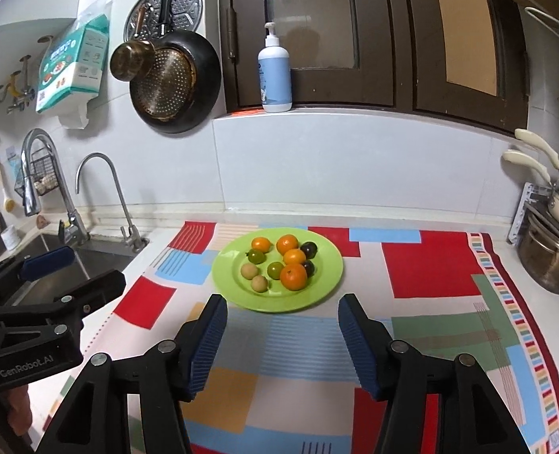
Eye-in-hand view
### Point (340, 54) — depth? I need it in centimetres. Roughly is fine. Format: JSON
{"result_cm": 41}

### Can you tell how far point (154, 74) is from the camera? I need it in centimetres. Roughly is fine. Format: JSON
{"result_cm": 37}

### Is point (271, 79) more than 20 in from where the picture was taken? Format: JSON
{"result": false}

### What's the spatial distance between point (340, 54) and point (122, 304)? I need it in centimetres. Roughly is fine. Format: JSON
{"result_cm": 63}

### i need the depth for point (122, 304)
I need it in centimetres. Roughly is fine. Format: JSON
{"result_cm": 33}

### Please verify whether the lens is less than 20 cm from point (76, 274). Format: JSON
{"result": false}

